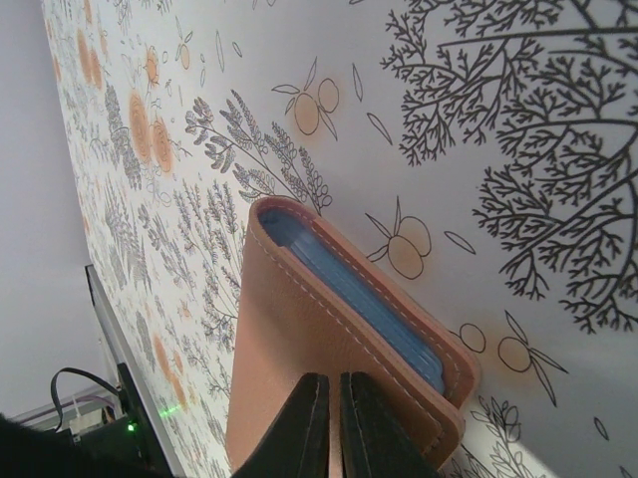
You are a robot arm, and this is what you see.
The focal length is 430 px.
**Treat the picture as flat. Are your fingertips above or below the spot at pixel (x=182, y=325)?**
below

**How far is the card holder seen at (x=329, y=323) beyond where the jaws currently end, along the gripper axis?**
0.8 cm

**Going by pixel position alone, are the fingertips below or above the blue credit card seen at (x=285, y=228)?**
below

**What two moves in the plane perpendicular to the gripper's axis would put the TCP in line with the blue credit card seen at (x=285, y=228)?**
left: 1.6 cm, up: 2.5 cm

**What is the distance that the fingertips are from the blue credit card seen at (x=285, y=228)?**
4.6 cm

